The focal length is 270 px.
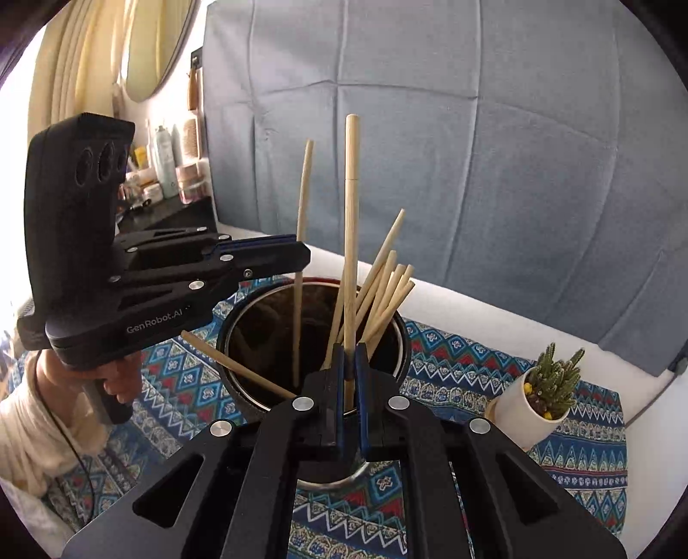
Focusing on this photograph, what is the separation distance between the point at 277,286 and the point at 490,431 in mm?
147

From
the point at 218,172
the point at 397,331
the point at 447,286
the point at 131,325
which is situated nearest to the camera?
the point at 131,325

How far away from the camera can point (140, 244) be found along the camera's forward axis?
0.428 feet

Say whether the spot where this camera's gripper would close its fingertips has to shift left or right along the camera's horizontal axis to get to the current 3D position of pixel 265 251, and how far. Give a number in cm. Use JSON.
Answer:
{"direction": "left", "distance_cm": 4.4}

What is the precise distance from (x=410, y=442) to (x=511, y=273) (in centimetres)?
37.7

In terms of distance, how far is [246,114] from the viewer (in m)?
0.426

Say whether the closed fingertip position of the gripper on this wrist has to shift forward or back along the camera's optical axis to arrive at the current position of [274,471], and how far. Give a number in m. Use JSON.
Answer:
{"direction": "back", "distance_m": 0.077}

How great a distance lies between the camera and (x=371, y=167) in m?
0.377

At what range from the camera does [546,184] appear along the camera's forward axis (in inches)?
10.04

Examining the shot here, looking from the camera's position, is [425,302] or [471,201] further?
[425,302]

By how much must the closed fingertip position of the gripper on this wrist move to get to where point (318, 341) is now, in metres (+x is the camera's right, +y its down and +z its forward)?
(-0.020, 0.005, 0.070)

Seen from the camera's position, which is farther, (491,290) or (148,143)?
(148,143)

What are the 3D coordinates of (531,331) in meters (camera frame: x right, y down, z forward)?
(0.327, 0.078, 0.373)

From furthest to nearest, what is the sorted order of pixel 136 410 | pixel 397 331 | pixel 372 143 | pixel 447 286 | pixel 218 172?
pixel 218 172, pixel 447 286, pixel 372 143, pixel 136 410, pixel 397 331

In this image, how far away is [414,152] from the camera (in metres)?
0.332

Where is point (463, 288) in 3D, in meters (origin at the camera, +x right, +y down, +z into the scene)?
(0.199, 0.004, 0.408)

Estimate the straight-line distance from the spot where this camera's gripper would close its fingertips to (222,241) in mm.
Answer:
102

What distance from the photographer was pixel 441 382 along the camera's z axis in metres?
0.295

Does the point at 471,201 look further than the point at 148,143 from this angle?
No

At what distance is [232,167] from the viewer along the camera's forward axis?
0.522 metres

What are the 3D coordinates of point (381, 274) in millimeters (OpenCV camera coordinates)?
(23, -7, 158)

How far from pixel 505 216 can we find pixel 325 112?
1.039 feet

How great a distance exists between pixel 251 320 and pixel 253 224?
1.575 feet

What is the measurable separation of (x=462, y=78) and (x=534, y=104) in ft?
0.326

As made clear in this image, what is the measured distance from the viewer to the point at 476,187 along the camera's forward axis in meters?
0.314

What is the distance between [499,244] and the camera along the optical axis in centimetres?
33.7

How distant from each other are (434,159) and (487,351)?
0.277m
